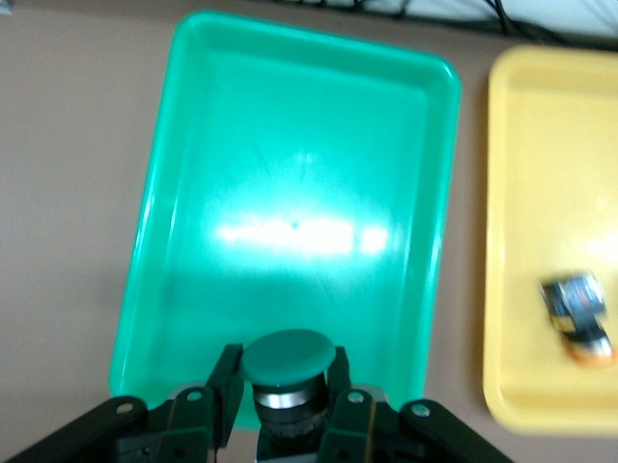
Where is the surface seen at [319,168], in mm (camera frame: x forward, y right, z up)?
(339, 7, 59)

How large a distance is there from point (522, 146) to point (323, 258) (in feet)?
0.722

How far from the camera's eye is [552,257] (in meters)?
0.351

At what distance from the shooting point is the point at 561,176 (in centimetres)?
35.6

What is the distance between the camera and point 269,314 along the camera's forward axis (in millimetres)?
326

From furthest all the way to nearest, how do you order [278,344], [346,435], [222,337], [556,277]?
[556,277]
[222,337]
[278,344]
[346,435]

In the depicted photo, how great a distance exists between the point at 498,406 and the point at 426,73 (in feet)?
0.973

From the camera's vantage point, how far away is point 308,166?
338mm

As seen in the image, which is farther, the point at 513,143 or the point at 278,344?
the point at 513,143

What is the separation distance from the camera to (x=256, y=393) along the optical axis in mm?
142

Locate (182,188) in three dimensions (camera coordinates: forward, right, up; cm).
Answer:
(32.7, -11.4, 3.9)

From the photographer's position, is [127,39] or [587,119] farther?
[587,119]

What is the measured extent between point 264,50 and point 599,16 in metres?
0.327

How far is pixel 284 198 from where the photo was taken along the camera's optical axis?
1.097ft

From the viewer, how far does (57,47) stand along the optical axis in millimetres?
327

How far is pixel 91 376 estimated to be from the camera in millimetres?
310

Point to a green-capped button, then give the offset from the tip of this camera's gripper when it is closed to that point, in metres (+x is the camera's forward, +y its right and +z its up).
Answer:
[288,360], offset (-0.018, 0.002, 0.010)

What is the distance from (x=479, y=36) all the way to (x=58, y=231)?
42.8 cm
